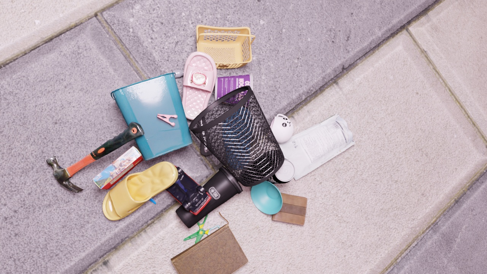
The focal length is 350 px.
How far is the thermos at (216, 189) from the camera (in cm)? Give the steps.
Opposite edges: (184, 223), (233, 176)
True span across the view ≈ 21.9 cm
Span in the image = sqrt((233 - 184)^2 + (223 - 176)^2) = 68 px
Depth = focal length * true span / span in the image = 350 * 21.9 / 68 = 112.7 cm
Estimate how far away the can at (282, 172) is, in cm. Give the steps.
Opposite edges: (290, 161), (272, 183)
True span across the view ≈ 9.4 cm
Span in the image = sqrt((290 - 272)^2 + (183 - 161)^2) = 28 px
Depth = focal length * true span / span in the image = 350 * 9.4 / 28 = 117.5 cm
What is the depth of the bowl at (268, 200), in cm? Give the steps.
Opposite edges: (267, 181), (267, 214)
True span across the view ≈ 11.2 cm
Span in the image = 214 - 181 = 33 px
Depth = focal length * true span / span in the image = 350 * 11.2 / 33 = 118.8 cm
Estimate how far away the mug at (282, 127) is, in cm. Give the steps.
Opposite edges: (275, 115), (288, 140)
True span across the view ≈ 9.7 cm
Span in the image = sqrt((288 - 275)^2 + (140 - 115)^2) = 28 px
Depth = focal length * true span / span in the image = 350 * 9.7 / 28 = 121.2 cm
